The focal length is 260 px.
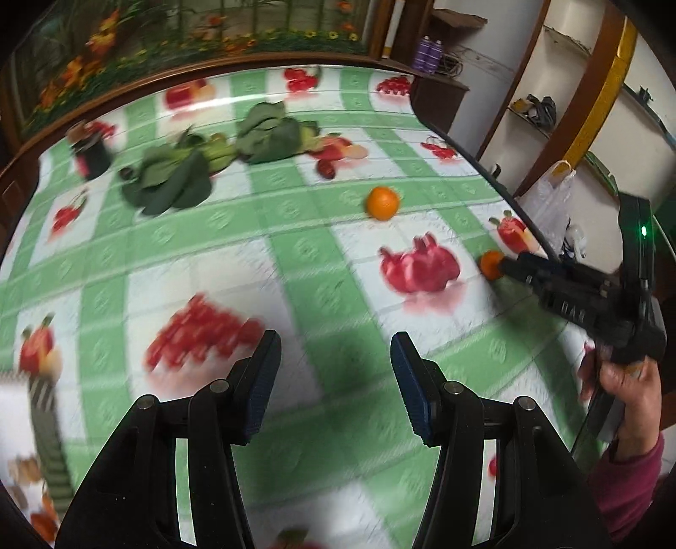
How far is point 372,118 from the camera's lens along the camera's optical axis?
408 mm

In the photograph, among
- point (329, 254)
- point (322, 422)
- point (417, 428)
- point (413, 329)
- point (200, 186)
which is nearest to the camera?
point (417, 428)

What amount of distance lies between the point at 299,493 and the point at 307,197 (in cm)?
25.8

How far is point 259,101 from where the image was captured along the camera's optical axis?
356 mm

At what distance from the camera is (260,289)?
0.637 ft

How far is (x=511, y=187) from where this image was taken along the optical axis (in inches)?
44.57

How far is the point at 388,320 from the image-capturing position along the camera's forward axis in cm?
19.9

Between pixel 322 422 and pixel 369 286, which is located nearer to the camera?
pixel 322 422

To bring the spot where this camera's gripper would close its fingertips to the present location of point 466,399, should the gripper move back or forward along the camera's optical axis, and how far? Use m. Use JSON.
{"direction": "back", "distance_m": 0.065}

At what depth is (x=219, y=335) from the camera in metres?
0.169

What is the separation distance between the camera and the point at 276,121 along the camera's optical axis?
0.899 ft

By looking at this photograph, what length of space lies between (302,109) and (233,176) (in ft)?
0.708

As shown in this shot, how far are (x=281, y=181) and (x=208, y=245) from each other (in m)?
0.111

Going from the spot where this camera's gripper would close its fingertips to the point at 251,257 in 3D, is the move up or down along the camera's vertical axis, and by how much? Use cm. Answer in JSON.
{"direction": "up", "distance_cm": 5.0}

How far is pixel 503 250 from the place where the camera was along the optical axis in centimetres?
27.4

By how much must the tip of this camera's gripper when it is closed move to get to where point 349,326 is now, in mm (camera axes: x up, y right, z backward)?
(-3, 11, -60)

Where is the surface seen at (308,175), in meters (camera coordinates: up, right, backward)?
(0.114, -0.030, -0.281)

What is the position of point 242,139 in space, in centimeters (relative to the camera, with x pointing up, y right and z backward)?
(16.5, -11.2, -27.1)

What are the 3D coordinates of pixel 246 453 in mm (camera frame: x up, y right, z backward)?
(-112, -56, -130)

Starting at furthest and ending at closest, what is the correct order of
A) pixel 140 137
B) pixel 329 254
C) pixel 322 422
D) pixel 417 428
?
1. pixel 140 137
2. pixel 329 254
3. pixel 322 422
4. pixel 417 428

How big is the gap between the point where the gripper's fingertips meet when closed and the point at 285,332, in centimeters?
6.1

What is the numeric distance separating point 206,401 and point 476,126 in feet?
5.789

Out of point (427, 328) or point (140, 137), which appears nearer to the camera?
point (427, 328)

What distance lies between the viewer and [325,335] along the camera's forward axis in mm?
184

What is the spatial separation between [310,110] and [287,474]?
1.588ft

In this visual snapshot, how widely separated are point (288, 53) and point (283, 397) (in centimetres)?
123.5

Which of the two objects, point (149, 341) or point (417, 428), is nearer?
point (417, 428)
